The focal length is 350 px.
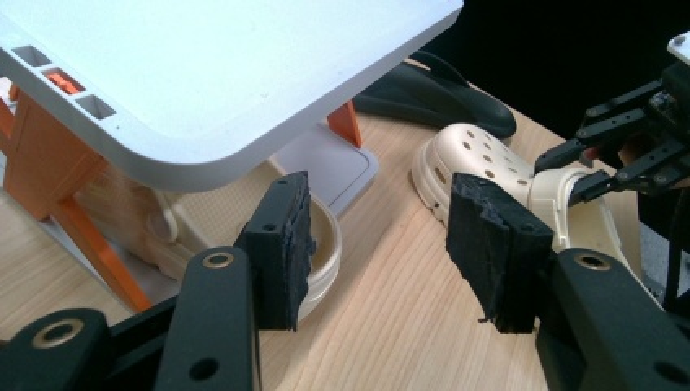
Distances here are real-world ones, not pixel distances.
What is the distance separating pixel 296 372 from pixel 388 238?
0.135 meters

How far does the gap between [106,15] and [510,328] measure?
0.163 metres

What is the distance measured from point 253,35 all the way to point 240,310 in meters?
0.124

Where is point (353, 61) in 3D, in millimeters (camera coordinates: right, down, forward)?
(4, -56, 147)

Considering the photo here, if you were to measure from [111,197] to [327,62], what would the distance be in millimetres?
136

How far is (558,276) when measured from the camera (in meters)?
0.067

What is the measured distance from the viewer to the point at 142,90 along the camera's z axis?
0.108 m

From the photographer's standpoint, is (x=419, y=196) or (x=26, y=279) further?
(x=419, y=196)

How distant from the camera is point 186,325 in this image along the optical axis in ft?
0.181

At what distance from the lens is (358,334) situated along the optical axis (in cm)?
25.2

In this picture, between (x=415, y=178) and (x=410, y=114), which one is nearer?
(x=415, y=178)

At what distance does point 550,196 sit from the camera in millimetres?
271

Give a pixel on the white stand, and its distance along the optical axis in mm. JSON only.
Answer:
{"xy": [204, 74], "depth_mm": 121}

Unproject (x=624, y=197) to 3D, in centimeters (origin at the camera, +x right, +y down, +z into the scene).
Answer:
(37.1, 0.3, 46.6)

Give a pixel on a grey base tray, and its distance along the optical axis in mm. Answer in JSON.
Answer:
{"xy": [324, 163], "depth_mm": 336}

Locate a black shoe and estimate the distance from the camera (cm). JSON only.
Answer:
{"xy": [432, 90], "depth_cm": 40.6}

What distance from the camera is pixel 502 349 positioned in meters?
0.278

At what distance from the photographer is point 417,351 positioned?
0.257 metres

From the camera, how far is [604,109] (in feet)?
0.970

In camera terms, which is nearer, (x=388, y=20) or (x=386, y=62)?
(x=386, y=62)
